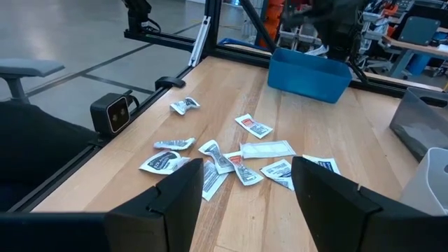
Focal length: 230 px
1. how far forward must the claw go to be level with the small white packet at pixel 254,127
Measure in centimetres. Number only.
27.8
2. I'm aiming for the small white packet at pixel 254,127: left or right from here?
right
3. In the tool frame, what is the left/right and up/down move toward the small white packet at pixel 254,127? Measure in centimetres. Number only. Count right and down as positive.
(3.8, 8.7)
